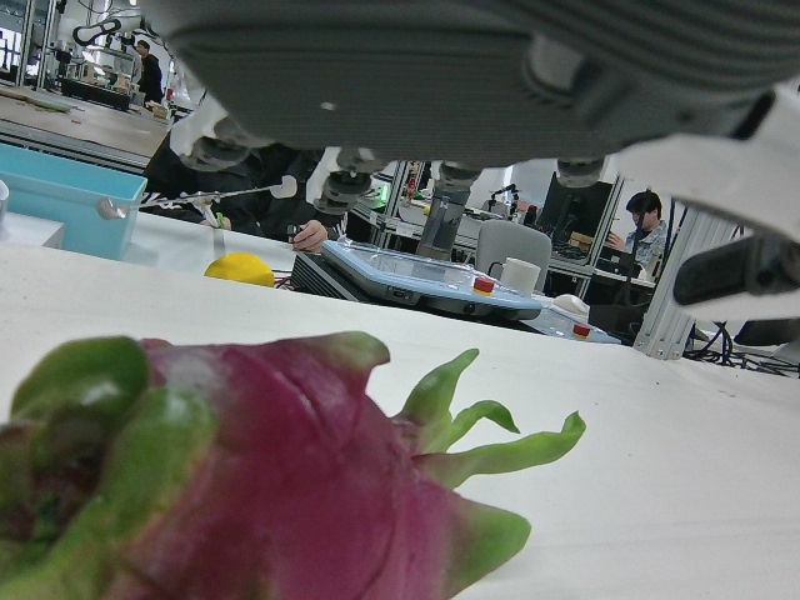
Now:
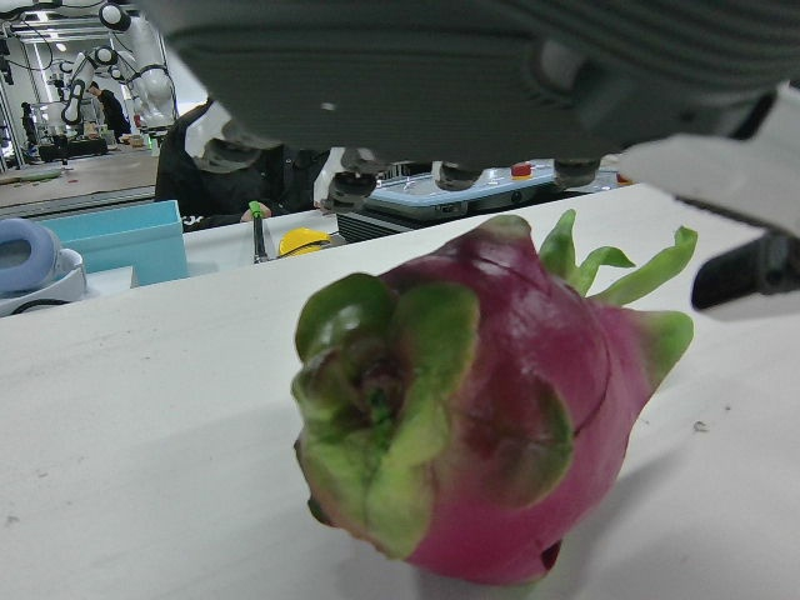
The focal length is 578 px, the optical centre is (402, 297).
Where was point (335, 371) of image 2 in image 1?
[12, 453]
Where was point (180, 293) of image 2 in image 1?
[81, 270]
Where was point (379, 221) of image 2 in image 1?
[330, 279]
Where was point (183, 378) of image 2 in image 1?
[8, 361]
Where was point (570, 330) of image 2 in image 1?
[346, 505]
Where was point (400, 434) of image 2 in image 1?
[18, 578]
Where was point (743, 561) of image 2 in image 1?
out of view
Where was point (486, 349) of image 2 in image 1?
[212, 498]
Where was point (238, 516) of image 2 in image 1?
out of view
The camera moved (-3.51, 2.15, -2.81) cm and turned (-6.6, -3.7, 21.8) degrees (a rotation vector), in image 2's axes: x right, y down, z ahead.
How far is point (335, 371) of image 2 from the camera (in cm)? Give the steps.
Same point in image 1: (12, 453)
Lens distortion: small
Corrected for the turn = (12, 453) rotated by (6.6, 3.7, -21.8) degrees = (142, 497)
Parallax in x = 142 - 335 = -193 px
Pixels from centre = 142 - 402 = -260 px
Depth = (focal length · move right - pixels from centre · move ahead) / parallax = (578 · (-3.51) - (-260) · (-2.81)) / (-193) = (-2028.78 - 730.6) / (-193) = -2759.38 / (-193) = 14.3 cm
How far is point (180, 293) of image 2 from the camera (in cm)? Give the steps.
Same point in image 1: (81, 270)
Lens distortion: small
Corrected for the turn = (81, 270) rotated by (6.6, 3.7, -21.8) degrees = (128, 317)
Parallax in x = 128 - 180 = -52 px
Pixels from centre = 128 - 402 = -274 px
Depth = (focal length · move right - pixels from centre · move ahead) / parallax = (578 · (-3.51) - (-274) · (-2.81)) / (-52) = (-2028.78 - 769.94) / (-52) = -2798.72 / (-52) = 53.8 cm
